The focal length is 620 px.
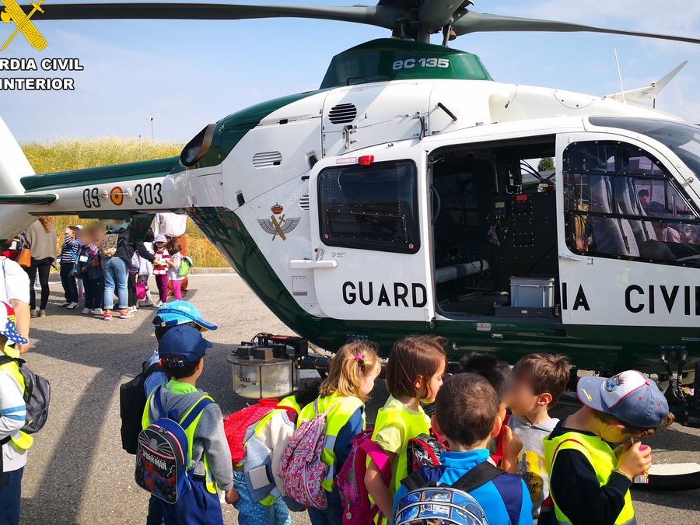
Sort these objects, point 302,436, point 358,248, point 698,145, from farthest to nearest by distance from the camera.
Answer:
point 358,248 > point 698,145 > point 302,436

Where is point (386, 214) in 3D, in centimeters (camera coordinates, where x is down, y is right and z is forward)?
(-40, 31, 518)

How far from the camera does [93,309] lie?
36.6 feet

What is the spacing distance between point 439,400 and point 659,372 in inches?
130

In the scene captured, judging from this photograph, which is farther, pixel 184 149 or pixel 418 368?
pixel 184 149

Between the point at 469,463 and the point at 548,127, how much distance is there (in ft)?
11.1

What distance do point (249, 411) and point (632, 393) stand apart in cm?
185

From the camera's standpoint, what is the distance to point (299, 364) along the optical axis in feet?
19.5

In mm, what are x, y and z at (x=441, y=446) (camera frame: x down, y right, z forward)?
(667, 332, 2240)

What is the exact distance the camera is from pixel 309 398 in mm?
4116

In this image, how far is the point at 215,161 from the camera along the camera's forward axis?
6.49 meters

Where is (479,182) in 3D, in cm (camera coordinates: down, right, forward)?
(-87, 141, 670)

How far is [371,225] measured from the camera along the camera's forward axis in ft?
17.3

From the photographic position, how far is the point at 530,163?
22.8 ft

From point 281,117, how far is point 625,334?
3.60 meters

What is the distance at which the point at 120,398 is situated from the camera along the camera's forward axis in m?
3.23

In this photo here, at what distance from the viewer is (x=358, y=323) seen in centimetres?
550

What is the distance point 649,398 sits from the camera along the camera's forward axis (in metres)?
2.14

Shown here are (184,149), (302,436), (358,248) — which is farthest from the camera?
(184,149)

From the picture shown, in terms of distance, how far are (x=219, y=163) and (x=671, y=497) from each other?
4.94 m

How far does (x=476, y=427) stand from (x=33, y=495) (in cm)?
358

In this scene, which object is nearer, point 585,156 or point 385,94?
point 585,156

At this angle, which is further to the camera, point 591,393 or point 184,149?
point 184,149
